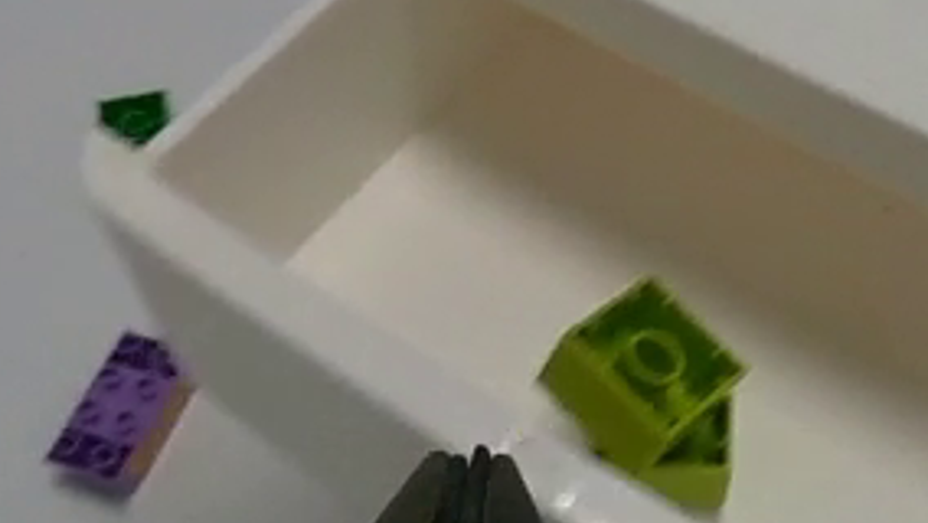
- Can I get the width of the green lego at (x=635, y=371)?
- 34 millimetres.
